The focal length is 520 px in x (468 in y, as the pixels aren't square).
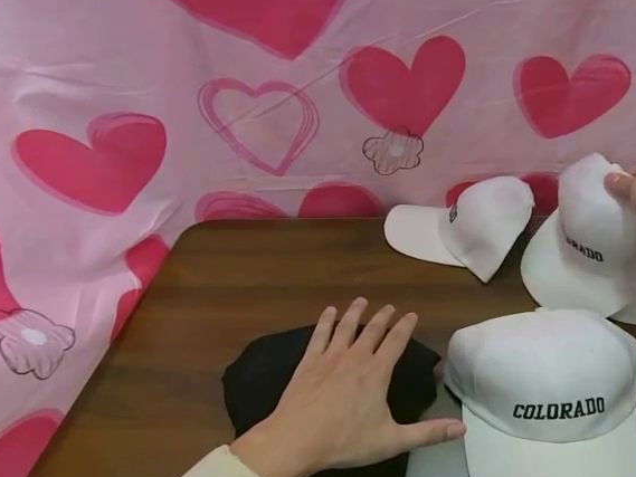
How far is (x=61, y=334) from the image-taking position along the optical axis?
1.963ft

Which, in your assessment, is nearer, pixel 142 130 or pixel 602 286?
pixel 602 286

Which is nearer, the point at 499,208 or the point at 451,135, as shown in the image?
the point at 499,208

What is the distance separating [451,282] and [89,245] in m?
0.425

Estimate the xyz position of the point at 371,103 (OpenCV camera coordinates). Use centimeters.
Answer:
(7.0, -19.7, 69.8)

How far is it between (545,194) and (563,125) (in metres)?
0.112

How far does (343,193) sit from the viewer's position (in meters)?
0.825

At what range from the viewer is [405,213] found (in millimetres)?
762

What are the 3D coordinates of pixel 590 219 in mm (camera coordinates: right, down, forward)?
(286, -25, 505)

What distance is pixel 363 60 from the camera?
654 mm

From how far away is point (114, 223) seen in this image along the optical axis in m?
0.720

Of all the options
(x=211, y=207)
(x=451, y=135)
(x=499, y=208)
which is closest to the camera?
(x=499, y=208)

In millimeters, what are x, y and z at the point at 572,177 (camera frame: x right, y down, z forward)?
(280, -79, 538)

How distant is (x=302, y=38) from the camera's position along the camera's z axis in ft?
2.118

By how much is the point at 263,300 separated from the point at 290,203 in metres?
0.208

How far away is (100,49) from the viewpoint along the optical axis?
1.976ft

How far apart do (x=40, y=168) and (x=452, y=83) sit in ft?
1.552

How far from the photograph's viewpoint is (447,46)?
0.634 meters

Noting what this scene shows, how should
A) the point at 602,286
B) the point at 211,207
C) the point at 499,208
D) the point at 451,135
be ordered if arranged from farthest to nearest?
the point at 211,207
the point at 451,135
the point at 499,208
the point at 602,286

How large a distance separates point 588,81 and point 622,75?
0.146 feet

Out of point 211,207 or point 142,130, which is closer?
point 142,130

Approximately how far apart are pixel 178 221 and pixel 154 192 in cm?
10.2

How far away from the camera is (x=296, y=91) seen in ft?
2.309
